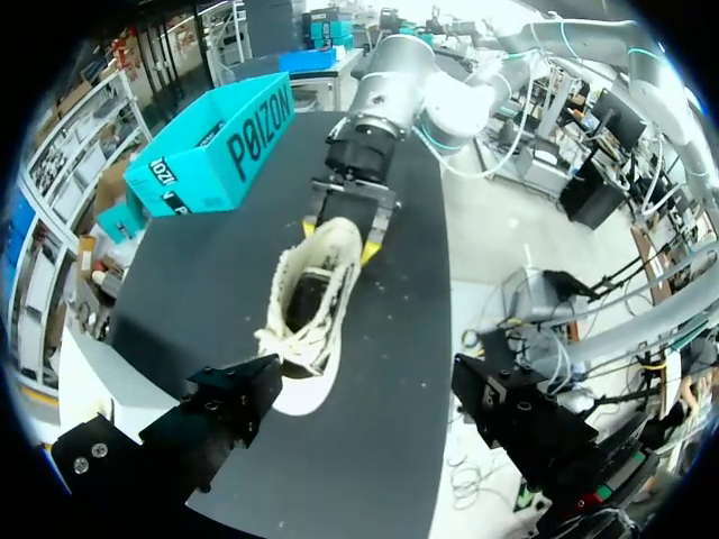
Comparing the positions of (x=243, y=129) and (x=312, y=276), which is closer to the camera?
(x=312, y=276)

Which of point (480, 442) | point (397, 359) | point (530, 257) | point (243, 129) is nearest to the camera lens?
point (397, 359)

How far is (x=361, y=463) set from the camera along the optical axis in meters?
0.232

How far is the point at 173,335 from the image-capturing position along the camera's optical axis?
289 mm

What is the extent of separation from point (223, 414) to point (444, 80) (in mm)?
429

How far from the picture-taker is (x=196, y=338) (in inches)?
11.48

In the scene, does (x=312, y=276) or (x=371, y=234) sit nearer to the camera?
(x=312, y=276)

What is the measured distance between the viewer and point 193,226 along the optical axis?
385 mm

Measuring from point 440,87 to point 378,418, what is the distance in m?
0.475

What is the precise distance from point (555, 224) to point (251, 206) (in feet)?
6.679

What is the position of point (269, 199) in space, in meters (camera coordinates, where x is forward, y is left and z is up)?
(0.411, 0.187, 0.148)

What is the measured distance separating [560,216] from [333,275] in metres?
2.147

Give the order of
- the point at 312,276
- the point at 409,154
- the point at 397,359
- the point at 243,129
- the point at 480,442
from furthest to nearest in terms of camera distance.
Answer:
the point at 480,442 → the point at 409,154 → the point at 243,129 → the point at 397,359 → the point at 312,276

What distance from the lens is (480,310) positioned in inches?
40.02

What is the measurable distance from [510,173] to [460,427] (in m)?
1.807

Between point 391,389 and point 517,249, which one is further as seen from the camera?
point 517,249

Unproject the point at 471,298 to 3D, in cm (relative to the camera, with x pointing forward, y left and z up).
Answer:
(104.5, -49.2, -10.2)

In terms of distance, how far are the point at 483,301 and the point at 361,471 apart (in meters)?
0.997

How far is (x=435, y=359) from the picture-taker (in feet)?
0.968

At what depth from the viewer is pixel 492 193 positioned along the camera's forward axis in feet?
4.908

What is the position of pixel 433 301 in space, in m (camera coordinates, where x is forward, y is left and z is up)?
(0.331, -0.095, -0.036)

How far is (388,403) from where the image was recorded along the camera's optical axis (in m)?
0.269

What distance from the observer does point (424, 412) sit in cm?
26.4
